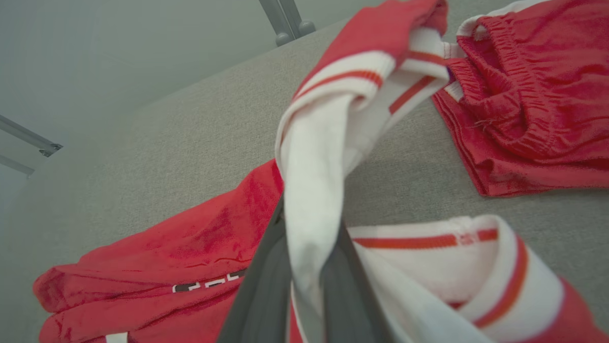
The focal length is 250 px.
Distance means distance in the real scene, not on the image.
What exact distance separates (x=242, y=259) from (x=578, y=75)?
0.271 metres

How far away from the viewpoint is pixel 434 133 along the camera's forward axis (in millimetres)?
207

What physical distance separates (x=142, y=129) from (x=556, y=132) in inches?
18.72

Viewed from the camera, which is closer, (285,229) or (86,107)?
(285,229)

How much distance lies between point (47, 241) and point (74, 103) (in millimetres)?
637

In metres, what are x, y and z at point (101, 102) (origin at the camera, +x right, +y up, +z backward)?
(-0.644, 0.219, -0.764)

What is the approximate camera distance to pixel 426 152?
20.2cm

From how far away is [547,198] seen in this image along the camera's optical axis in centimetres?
16.3

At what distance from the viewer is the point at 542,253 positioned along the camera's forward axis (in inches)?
6.00

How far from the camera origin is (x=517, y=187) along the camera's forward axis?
0.159 m

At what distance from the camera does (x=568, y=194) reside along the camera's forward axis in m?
0.159

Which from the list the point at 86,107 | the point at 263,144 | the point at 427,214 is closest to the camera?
the point at 427,214

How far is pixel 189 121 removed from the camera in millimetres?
344

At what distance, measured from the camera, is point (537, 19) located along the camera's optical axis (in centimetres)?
18.5

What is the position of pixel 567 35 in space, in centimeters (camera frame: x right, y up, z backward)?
(19.9, 10.2, -18.2)

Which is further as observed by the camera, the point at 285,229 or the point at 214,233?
the point at 214,233

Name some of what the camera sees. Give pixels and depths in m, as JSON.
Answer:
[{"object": "elastic waistband", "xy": [530, 86], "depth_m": 0.165}]

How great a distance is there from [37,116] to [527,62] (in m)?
1.232
